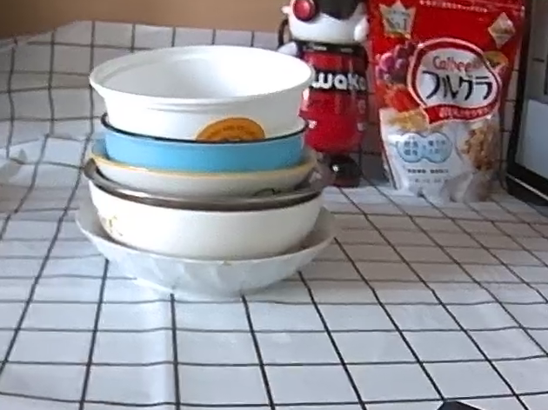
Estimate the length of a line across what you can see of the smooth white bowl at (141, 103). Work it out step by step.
Real span ~ 12.8 cm
Edges: (96, 92), (303, 92)
Apparent span = 303 - 96 = 207 px
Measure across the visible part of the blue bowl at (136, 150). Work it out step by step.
Real span ~ 12.8 cm
Edges: (105, 143), (303, 155)
Apparent span = sqrt((303 - 105)**2 + (155 - 143)**2) = 198 px
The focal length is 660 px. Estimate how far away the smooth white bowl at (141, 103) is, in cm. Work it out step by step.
Depth = focal length * real span / apparent span = 660 * 12.8 / 207 = 40.8 cm
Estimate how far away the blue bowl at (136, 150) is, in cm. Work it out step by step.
Depth = focal length * real span / apparent span = 660 * 12.8 / 198 = 42.7 cm
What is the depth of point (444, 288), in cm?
46.8
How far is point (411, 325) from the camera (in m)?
0.416
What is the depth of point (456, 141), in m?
0.662
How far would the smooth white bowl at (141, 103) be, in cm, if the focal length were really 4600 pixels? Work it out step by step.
Depth = focal length * real span / apparent span = 4600 * 12.8 / 207 = 284.4 cm
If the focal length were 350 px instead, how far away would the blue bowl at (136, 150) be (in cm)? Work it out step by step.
Depth = focal length * real span / apparent span = 350 * 12.8 / 198 = 22.6 cm
